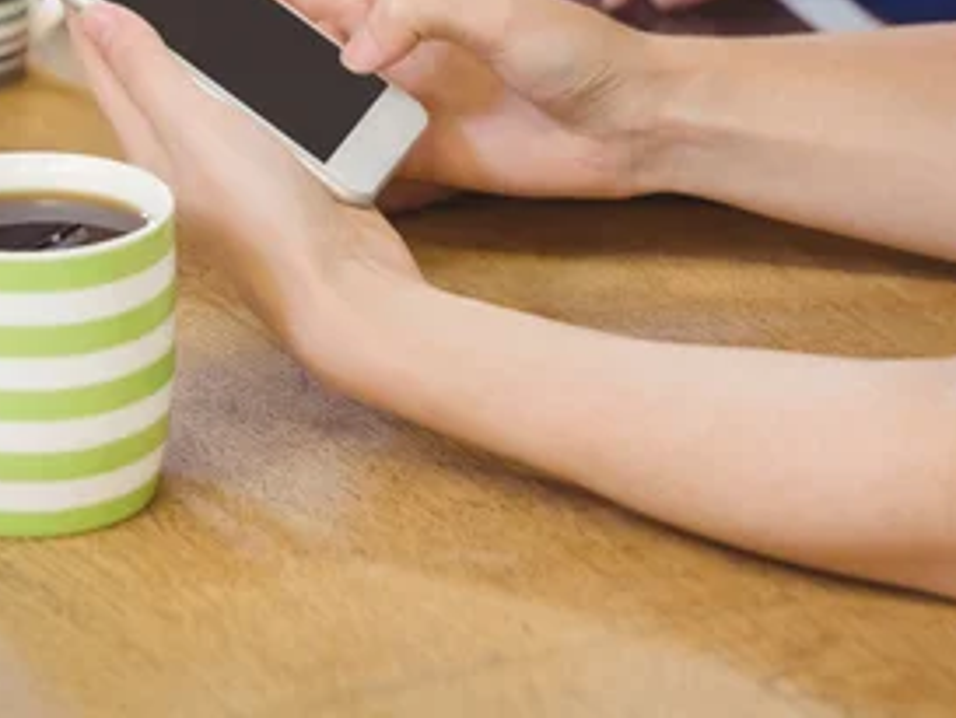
Give the 3D distance separating the smartphone at (187,5) and the green and white striped mug at (26,351).
(A) 14 cm (B) 28 cm (C) 54 cm
A
Please tell me the depth of the smartphone at (187,5) as seen from the camera.
(A) 109 cm (B) 54 cm
A
